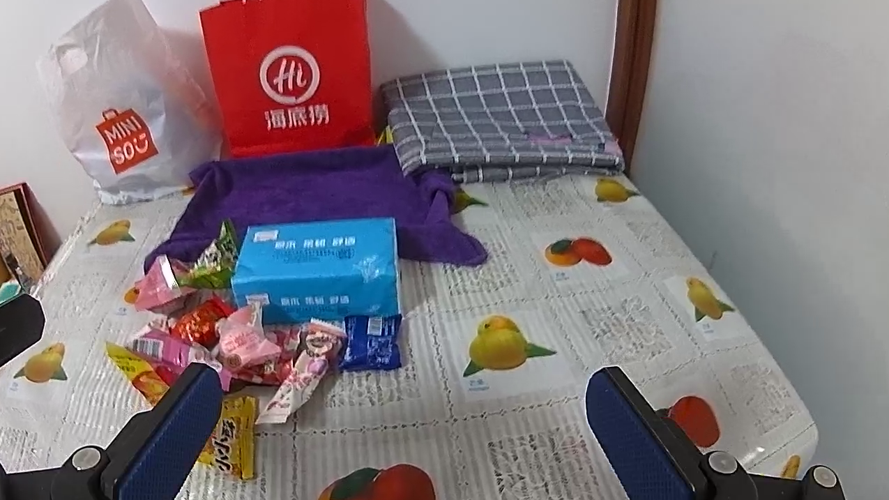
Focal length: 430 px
Quick question, how long is the blue tissue pack at column 328, row 268? I need it in centimetres. Reply in plain English.
Answer:
Judging from the image, the blue tissue pack at column 328, row 268 is about 15.3 cm long.
Could you check which is nearer to the camera, the grey checked cloth at column 514, row 120 or the white bag at column 134, row 117? Reply in plain English.
Answer:
Measured from the camera, the closer of the grey checked cloth at column 514, row 120 and the white bag at column 134, row 117 is the white bag.
Range to the red bag at column 289, row 54? I need it in centimetres. Reply in plain English.
Answer:
Measured from the camera, the red bag at column 289, row 54 is 53.3 cm away.
